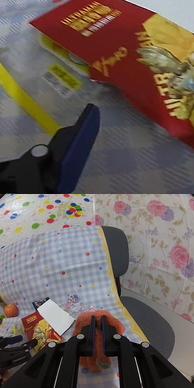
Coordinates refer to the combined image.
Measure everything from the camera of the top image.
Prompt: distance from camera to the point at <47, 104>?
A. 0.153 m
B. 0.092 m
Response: A. 0.153 m

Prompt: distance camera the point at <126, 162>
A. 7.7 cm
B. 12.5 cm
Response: B. 12.5 cm

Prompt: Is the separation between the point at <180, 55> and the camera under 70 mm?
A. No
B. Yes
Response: A. No

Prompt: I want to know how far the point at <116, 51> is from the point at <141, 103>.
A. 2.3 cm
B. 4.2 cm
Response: B. 4.2 cm

